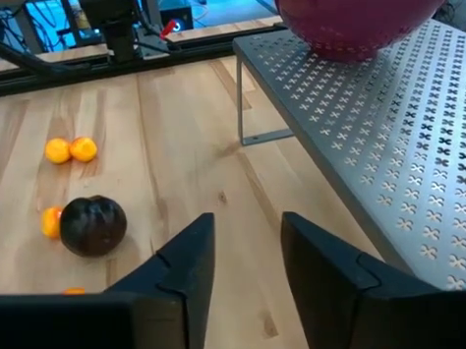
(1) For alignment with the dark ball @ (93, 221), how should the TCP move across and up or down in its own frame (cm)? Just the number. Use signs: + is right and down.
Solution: (-12.6, 8.1)
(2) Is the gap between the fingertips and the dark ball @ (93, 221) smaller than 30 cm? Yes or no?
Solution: Yes
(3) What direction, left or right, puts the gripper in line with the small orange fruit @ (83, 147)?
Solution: left
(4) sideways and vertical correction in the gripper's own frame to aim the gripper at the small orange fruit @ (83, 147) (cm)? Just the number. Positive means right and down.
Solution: (-19.4, 5.5)
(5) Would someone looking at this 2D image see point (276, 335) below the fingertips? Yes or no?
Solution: Yes
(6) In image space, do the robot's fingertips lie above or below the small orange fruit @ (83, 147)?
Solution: Below
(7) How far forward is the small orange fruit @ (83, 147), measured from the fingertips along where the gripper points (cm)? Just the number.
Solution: 30.4
